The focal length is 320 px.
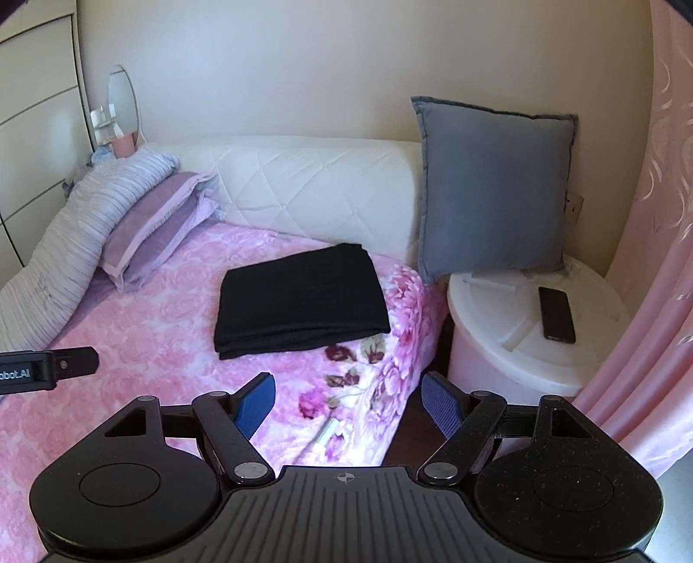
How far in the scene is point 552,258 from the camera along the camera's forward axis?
0.679 meters

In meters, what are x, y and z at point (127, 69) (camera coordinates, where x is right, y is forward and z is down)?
(-1.026, 0.982, -1.118)

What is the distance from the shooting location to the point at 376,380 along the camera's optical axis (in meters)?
0.573

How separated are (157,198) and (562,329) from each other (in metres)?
1.174

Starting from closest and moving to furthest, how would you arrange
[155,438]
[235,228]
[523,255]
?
[155,438] < [523,255] < [235,228]

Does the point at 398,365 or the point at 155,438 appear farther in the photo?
the point at 398,365

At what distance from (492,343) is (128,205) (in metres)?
1.069

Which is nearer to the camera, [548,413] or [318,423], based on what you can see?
[548,413]

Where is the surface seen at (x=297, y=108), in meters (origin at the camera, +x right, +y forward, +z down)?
(-0.124, 0.875, -0.604)

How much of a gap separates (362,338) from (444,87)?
67.7 centimetres

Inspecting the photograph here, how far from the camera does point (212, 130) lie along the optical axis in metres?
1.055

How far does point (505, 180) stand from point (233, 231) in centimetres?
82.9

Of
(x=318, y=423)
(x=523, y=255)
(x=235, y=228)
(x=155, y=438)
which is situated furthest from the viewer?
(x=235, y=228)

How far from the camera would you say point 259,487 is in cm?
5.1

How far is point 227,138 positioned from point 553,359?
3.864 feet

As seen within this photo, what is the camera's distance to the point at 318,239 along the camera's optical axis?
877mm

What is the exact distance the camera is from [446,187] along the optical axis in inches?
25.11

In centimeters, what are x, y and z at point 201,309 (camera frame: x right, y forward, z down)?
(-35.2, 77.0, 3.0)

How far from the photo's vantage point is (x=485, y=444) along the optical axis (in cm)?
6.4

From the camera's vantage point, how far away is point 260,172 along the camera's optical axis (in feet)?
2.890

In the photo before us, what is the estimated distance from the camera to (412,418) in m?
0.878

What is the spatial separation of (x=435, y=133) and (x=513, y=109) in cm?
27.5

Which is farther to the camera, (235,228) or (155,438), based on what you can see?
(235,228)
